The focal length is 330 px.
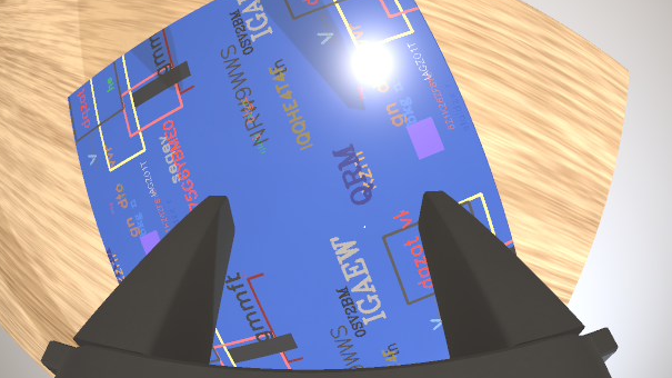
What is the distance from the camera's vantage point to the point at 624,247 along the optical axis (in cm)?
76.4

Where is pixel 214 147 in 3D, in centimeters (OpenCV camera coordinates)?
(-4.8, -1.7, 12.4)

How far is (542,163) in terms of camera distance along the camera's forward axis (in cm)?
19.4

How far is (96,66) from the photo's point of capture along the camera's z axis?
210 mm

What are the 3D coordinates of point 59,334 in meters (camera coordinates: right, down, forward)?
(-0.280, 0.149, 0.225)

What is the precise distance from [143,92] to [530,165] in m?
0.231

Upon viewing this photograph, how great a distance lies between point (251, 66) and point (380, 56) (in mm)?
51

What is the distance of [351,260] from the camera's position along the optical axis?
12.3 centimetres

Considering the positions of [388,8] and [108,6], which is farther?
[108,6]

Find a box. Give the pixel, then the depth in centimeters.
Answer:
(293, 165), 12.3 centimeters

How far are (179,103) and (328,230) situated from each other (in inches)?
3.22

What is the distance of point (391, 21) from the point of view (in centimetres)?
11.8

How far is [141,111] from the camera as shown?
0.126 m

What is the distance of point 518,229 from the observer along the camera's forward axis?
19.7 cm

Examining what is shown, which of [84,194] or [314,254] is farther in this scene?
[84,194]

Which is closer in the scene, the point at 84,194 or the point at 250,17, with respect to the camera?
the point at 250,17

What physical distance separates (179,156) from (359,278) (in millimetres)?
89

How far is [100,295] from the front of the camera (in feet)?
0.715
